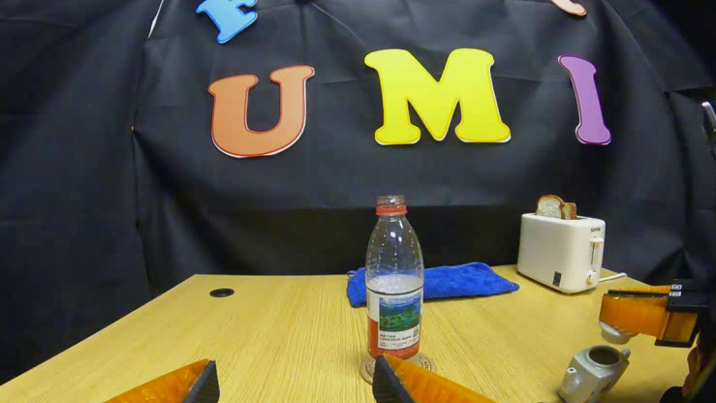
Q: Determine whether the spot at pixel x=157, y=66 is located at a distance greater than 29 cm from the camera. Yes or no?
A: yes
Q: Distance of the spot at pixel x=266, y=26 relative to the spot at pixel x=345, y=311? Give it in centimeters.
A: 85.8 cm
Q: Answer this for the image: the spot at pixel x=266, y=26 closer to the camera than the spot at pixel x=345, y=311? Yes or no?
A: no
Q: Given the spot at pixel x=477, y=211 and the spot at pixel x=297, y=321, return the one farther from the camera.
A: the spot at pixel x=477, y=211
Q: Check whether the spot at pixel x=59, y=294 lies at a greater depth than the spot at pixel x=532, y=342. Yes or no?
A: yes
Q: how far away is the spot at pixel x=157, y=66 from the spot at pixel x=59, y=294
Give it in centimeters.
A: 77.8 cm
